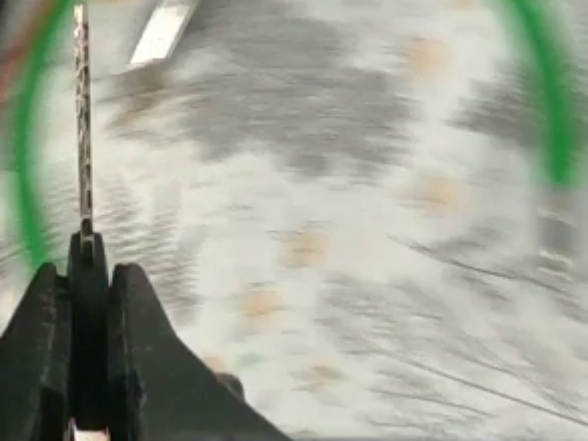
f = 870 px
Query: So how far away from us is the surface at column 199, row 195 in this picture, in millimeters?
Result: 423 mm
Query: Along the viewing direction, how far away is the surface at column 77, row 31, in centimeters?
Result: 43.5 cm
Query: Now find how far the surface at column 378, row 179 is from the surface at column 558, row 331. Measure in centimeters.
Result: 9.1 cm
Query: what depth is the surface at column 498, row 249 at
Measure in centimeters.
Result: 36.4 cm
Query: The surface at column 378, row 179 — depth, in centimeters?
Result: 38.6 cm
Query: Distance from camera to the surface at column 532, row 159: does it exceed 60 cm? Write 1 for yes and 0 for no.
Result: 0
